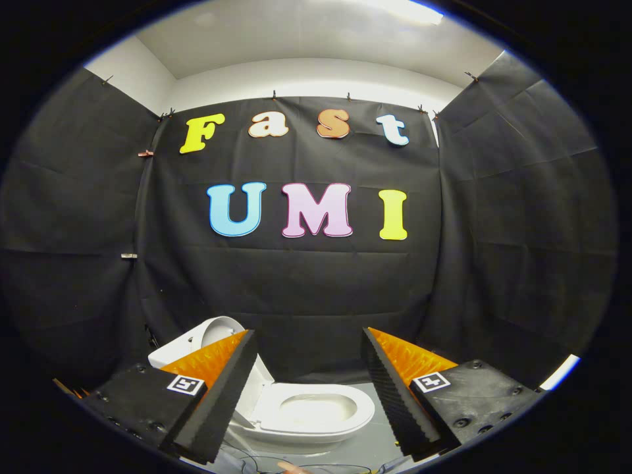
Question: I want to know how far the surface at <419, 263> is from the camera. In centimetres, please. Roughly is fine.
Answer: Roughly 105cm from the viewpoint.

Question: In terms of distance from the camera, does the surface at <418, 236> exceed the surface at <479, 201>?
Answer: Yes.

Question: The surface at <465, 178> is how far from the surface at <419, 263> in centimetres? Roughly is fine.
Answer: 59cm

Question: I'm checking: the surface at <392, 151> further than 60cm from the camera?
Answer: Yes.

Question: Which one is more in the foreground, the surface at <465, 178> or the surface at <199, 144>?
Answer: Looks like the surface at <465, 178>.

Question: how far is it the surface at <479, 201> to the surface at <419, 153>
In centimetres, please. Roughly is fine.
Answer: It's about 53cm.

